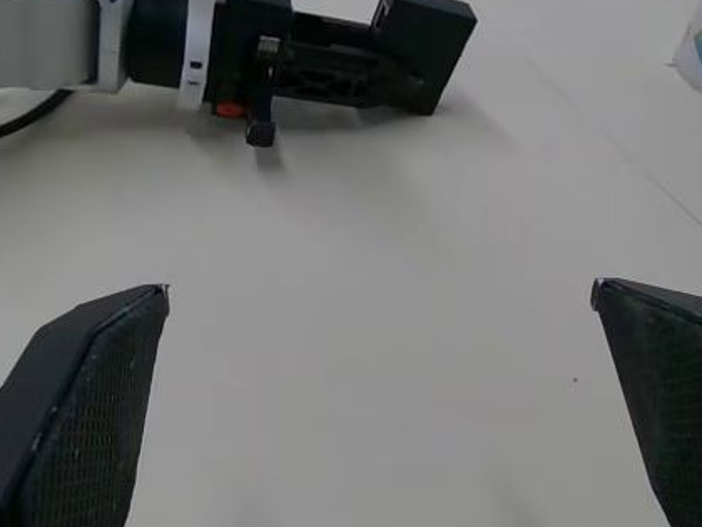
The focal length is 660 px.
Query: Which is more close to camera, the box at <427, 25> or point <672, 119>?
Options: the box at <427, 25> | point <672, 119>
Result: the box at <427, 25>
Query: Checking: how far is point <432, 174> from my camera right now?
Options: 31 centimetres | 20 centimetres
Result: 31 centimetres
Query: Depth of point <477, 444> from the viewer?
Options: 40 centimetres | 7 centimetres | 22 centimetres | 12 centimetres
Result: 22 centimetres
Query: depth of point <422, 176>
Options: 9 centimetres | 56 centimetres | 17 centimetres | 31 centimetres
Result: 31 centimetres
Query: Report the depth value at point <74, 206>.
Options: 27 centimetres | 49 centimetres
Result: 27 centimetres
Query: Range to point <473, 146>?
Options: 33 centimetres | 20 centimetres | 12 centimetres
Result: 33 centimetres
